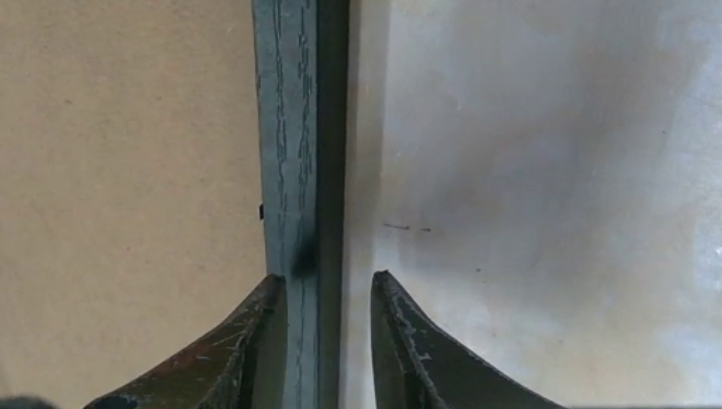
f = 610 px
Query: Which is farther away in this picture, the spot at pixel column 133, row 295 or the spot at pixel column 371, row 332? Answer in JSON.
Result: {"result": "spot at pixel column 133, row 295"}
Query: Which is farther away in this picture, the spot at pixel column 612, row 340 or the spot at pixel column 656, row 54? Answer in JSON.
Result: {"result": "spot at pixel column 612, row 340"}
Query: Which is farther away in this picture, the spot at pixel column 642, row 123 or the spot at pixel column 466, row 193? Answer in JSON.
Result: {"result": "spot at pixel column 466, row 193"}
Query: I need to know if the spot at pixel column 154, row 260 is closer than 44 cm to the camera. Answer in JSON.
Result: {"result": true}
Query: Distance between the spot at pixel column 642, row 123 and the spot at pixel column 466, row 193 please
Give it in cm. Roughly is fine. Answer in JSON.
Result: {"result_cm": 4}
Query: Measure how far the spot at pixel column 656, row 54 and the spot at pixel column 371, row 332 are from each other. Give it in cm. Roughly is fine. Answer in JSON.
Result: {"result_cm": 9}
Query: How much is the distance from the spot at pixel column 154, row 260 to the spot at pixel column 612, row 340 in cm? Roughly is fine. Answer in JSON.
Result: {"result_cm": 14}
